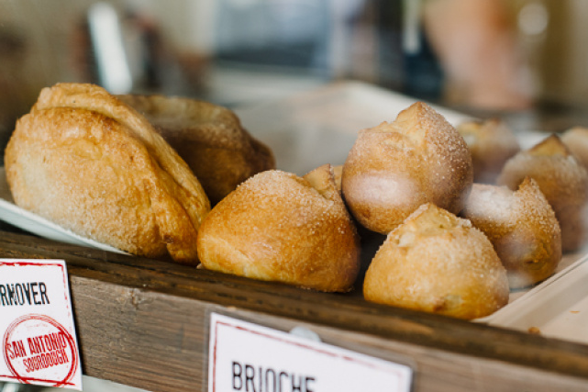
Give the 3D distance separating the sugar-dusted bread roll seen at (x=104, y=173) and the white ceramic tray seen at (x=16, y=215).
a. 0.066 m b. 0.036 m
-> a
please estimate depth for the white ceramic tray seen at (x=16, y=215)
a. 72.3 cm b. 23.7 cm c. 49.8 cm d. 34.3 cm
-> c
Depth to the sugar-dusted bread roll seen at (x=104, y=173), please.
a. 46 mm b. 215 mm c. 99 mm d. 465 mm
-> d
